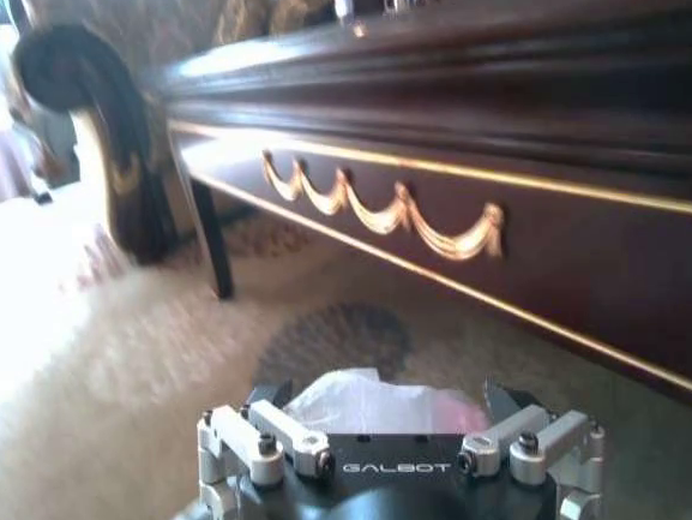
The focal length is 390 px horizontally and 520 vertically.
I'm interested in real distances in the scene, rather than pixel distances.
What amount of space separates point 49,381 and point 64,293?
1.680 feet

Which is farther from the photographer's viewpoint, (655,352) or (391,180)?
(391,180)

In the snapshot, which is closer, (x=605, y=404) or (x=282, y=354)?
(x=605, y=404)

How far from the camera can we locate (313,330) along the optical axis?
1.001m

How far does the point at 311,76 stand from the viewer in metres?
0.457

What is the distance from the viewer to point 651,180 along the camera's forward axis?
235 millimetres

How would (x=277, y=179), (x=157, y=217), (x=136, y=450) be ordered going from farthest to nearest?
(x=157, y=217), (x=136, y=450), (x=277, y=179)

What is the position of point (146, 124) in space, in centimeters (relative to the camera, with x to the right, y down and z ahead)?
(-71.8, -36.7, 143.3)

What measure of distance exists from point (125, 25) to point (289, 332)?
4.887 feet

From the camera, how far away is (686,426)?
2.007ft

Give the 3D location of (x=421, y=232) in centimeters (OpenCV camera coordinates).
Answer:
(8.2, -2.2, 41.7)

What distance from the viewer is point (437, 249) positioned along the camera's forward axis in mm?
405

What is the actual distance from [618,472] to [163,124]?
1.536m

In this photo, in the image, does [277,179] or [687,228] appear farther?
[277,179]

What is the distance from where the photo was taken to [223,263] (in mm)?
1191

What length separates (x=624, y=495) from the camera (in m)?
0.551

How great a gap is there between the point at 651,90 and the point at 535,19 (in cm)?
7.2

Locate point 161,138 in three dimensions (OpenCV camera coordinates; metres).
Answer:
(-0.678, -0.334, 1.460)

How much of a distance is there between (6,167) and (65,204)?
64.6cm

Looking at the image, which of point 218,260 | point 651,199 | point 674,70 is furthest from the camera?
point 218,260

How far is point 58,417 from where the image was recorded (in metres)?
0.920

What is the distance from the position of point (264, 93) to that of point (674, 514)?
73.5cm

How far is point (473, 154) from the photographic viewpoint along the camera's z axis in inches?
13.15
